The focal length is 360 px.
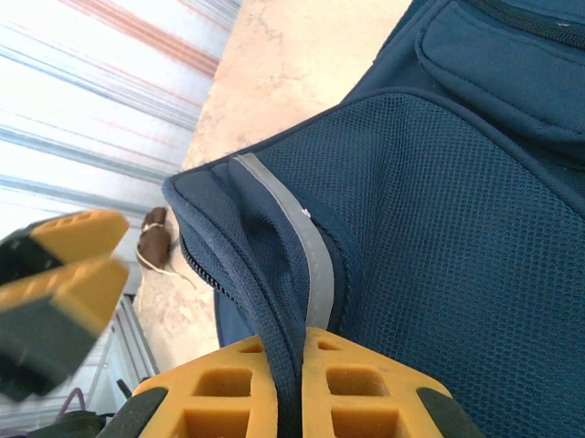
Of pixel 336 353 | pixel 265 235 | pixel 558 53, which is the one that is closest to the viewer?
pixel 336 353

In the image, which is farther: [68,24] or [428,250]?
[68,24]

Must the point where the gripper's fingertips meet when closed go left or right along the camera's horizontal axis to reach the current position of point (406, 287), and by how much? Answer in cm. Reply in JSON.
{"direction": "right", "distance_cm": 4.1}

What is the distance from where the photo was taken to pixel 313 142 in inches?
5.75

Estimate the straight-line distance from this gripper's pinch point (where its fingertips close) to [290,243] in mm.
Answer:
30

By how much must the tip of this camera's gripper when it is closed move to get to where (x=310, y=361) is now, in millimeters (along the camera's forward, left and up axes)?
(-21, -3, 5)

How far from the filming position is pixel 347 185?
0.452 feet

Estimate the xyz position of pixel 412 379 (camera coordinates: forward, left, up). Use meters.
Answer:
(0.066, -0.023, -0.030)

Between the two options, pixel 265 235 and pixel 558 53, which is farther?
pixel 558 53

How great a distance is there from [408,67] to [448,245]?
11.6 centimetres

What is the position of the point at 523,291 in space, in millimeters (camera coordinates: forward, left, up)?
(120, -79, -25)

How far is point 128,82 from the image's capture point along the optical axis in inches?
23.05

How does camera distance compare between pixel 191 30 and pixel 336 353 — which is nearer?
pixel 336 353

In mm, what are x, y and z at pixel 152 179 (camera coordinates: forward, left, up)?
(667, 257, 70)

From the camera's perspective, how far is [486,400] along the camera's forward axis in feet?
0.367

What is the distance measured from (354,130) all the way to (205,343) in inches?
15.17

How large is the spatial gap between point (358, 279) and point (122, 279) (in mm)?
149

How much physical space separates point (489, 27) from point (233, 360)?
0.191 meters

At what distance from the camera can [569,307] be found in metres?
0.113

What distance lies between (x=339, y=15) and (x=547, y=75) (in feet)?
0.948

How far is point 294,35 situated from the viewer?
447mm

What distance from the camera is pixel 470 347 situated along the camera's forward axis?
0.117 metres

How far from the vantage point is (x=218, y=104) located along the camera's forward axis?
1.870 feet

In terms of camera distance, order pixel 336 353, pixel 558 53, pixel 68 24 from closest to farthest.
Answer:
pixel 336 353 → pixel 558 53 → pixel 68 24

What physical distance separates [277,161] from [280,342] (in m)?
0.086

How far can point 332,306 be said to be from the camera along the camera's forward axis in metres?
0.115

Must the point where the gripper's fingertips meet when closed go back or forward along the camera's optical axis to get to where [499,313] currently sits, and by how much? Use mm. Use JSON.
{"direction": "forward", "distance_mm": 26}
